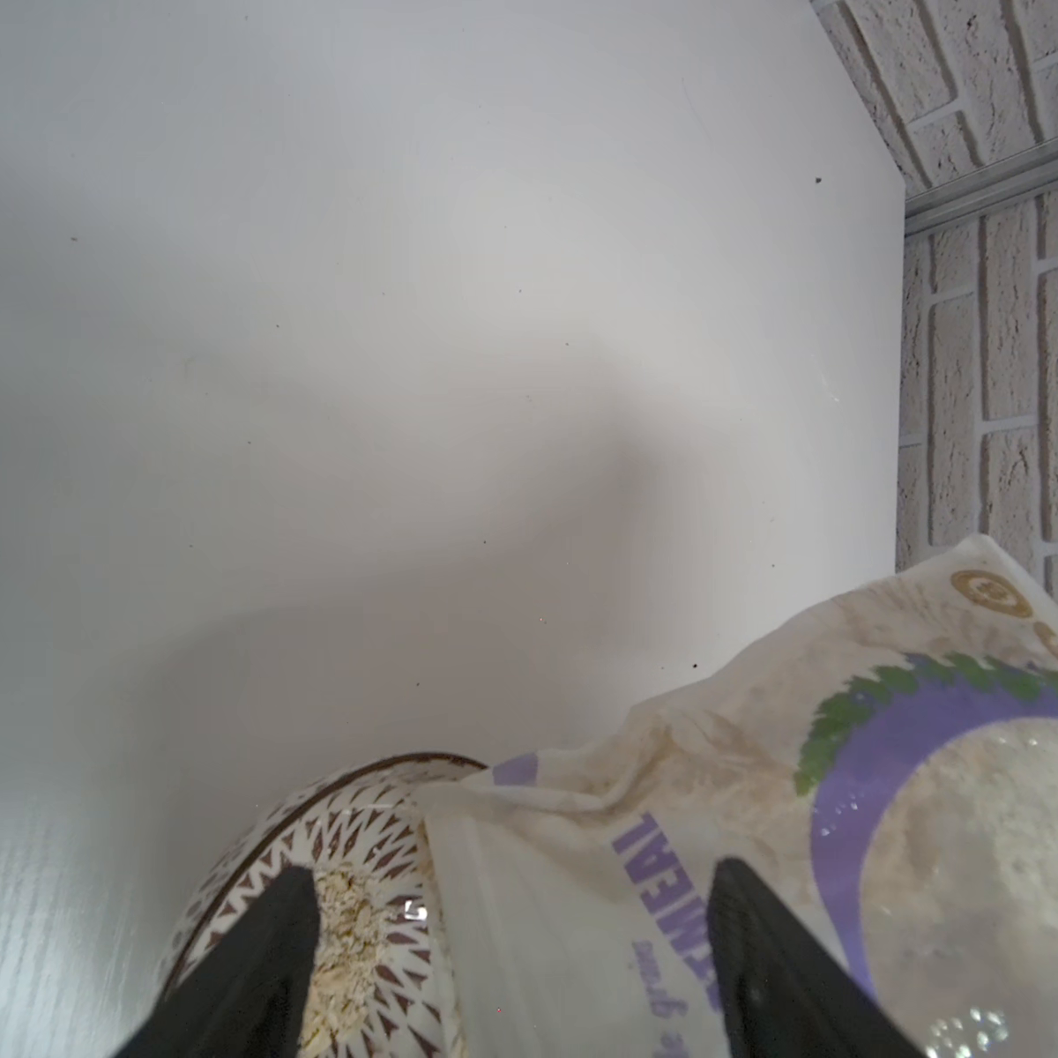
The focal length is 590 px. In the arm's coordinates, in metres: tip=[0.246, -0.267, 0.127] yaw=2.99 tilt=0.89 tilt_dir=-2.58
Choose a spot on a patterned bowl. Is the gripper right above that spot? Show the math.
Patterned bowl: pixel (328, 816)
Where the gripper would land: (331, 776)
Error right in the picture ≈ -0.002 m
Error up in the picture ≈ -0.008 m
Picture right, in the arm's axes = (cos(yaw), sin(yaw)) = (cos(2.99), sin(2.99)) = (-0.989, 0.151)
Picture up, in the arm's axes = (-sin(yaw), cos(yaw)) = (-0.151, -0.989)
Move = error right * picture right + error up * picture up = -0.002 * (-0.989, 0.151) + (-0.008) * (-0.151, -0.989) = (0.003, 0.008) m
Goal = tip + move = (0.246, -0.267) + (0.003, 0.008) = (0.249, -0.259) m
Length of the move = sqrt(0.003^2 + 0.008^2) = 0.009 m
Lined up (within 0.02 m)? 0.009 < 0.02, so yes
